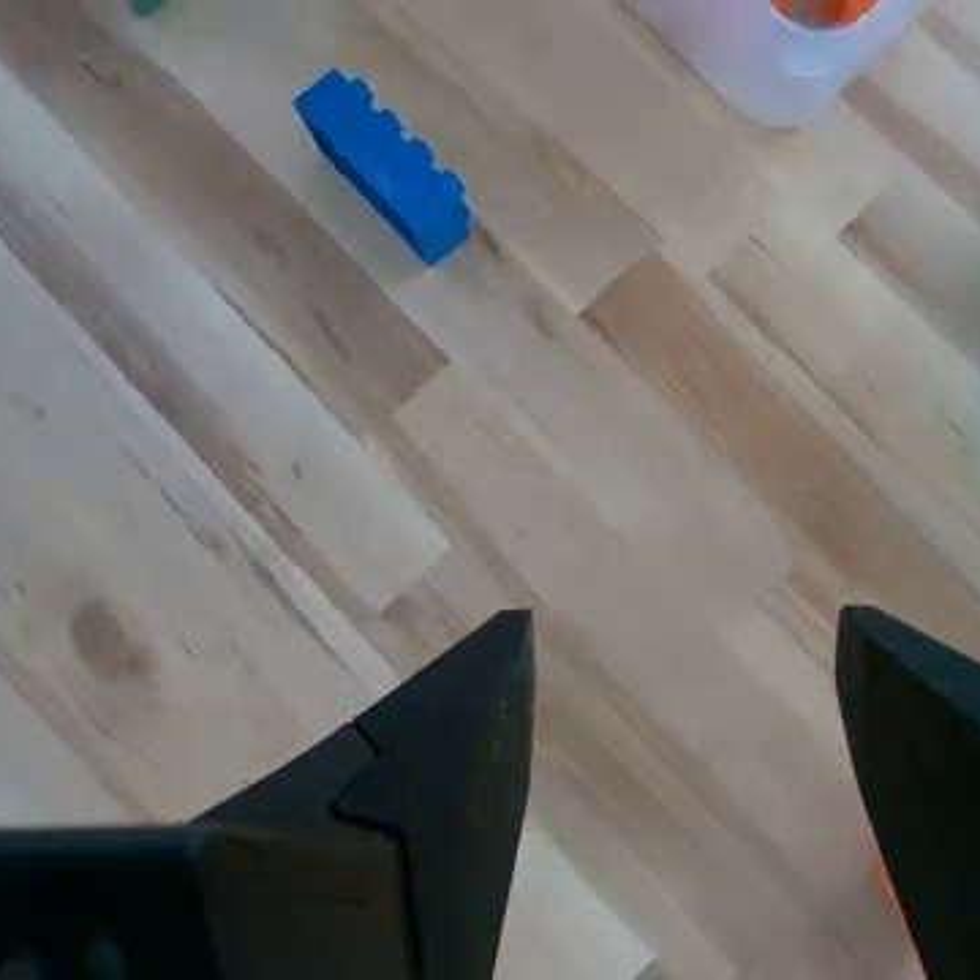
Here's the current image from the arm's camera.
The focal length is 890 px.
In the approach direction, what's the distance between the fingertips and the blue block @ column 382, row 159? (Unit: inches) Still 8.7 in.
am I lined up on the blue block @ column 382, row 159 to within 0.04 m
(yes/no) no
